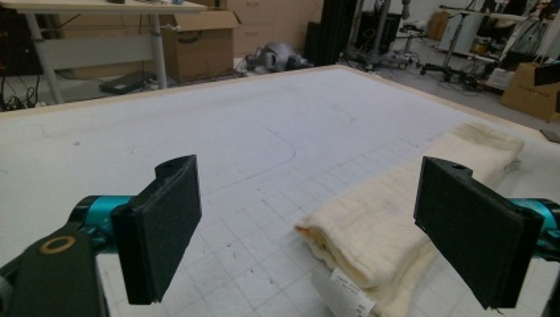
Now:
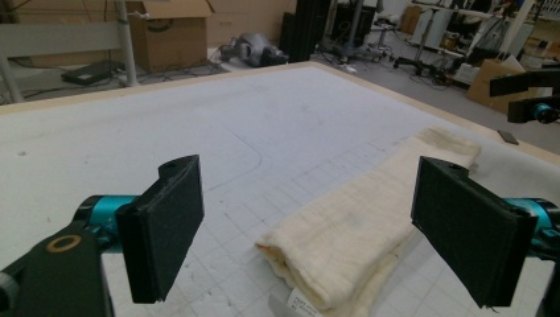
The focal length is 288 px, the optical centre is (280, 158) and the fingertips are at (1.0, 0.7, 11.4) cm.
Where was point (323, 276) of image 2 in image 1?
[365, 256]
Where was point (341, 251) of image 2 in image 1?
[381, 236]
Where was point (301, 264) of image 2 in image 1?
[343, 244]
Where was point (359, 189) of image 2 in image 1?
[396, 179]
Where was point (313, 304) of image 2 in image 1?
[356, 283]
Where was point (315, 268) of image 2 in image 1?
[356, 249]
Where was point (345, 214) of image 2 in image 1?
[383, 202]
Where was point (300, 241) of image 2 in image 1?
[340, 223]
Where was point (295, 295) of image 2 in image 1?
[336, 274]
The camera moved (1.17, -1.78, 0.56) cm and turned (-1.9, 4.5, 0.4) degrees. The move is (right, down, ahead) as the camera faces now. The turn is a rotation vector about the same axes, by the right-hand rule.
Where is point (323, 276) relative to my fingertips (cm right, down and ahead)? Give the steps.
Same point in image 1: (365, 256)
Lens distortion: small
Without the rotation = (365, 256) rotated by (1.9, -4.5, -0.4) degrees = (341, 243)
Shift in y = 243 - 276 = -33 px
Pixels from centre = 243 - 158 = 85 px
Depth = (focal length · move down - pixels from centre · move ahead) / shift = (288 · (-1.78) - 85 · 0.56) / (-33) = (-512.64 - 47.6) / (-33) = -560.24 / (-33) = 17.0 cm
Right of the camera = (x - centre x) · depth / focal length = (323 - 280) · 17.0 / 288 = 2.5 cm
Down from the camera = (y - centre y) · depth / focal length = (276 - 158) · 17.0 / 288 = 7.0 cm
From the fingertips = (right, down, depth) - fingertips = (2.5, 7.0, 17.0) - (1.0, 0.7, 11.4) = (1.5, 6.3, 5.6) cm
Between the fingers? no
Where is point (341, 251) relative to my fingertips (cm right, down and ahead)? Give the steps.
Same point in image 1: (381, 236)
Lens distortion: small
Without the rotation = (381, 236) rotated by (1.9, -4.5, -0.4) degrees = (356, 224)
Shift in y = 224 - 251 = -27 px
Pixels from centre = 224 - 158 = 66 px
Depth = (focal length · move down - pixels from centre · move ahead) / shift = (288 · (-1.78) - 66 · 0.56) / (-27) = (-512.64 - 36.96) / (-27) = -549.6 / (-27) = 20.4 cm
Right of the camera = (x - centre x) · depth / focal length = (341 - 280) · 20.4 / 288 = 4.3 cm
Down from the camera = (y - centre y) · depth / focal length = (251 - 158) · 20.4 / 288 = 6.6 cm
From the fingertips = (right, down, depth) - fingertips = (4.3, 6.6, 20.4) - (1.0, 0.7, 11.4) = (3.3, 5.9, 9.0) cm
Between the fingers? no
